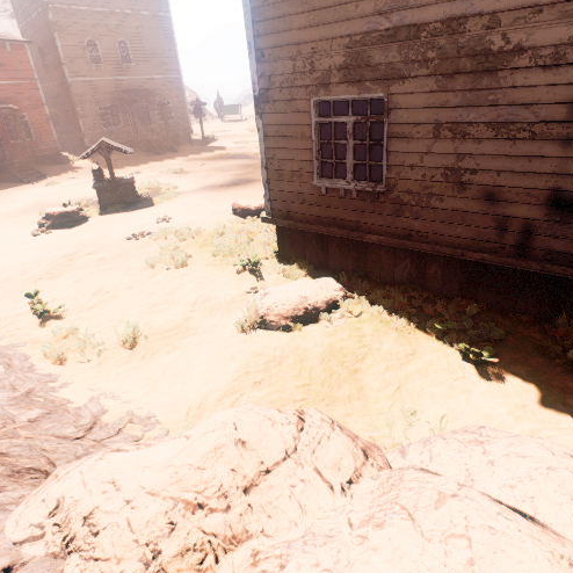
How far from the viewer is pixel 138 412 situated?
4659 millimetres

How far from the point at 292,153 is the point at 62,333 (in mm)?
5066

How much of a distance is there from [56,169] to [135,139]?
21.7ft

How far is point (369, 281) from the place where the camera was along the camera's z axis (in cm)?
719

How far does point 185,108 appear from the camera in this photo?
2847cm

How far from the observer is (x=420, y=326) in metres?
5.81

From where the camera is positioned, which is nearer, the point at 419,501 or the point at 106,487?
the point at 419,501

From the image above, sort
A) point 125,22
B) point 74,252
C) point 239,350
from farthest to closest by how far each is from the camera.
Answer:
point 125,22
point 74,252
point 239,350

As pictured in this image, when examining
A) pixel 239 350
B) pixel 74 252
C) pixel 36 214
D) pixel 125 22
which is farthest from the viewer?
pixel 125 22

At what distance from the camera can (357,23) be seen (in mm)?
5183

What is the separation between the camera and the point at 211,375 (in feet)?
17.4

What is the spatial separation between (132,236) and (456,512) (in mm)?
10529

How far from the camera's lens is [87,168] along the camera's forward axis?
21503mm

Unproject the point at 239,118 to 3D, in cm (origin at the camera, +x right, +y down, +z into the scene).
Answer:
(-689, -2502, 5319)

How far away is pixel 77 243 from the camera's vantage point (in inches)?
415

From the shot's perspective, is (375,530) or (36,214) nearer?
(375,530)

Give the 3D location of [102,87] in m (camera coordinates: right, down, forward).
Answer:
(-12.38, -13.51, 24.31)

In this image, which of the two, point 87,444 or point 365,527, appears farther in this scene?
point 87,444

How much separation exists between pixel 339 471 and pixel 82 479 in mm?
1524

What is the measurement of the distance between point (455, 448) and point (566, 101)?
4.20 meters

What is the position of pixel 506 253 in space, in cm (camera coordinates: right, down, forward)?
(328, -51, 540)

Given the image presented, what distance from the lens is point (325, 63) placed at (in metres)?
5.73

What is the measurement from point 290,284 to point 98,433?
12.7 feet
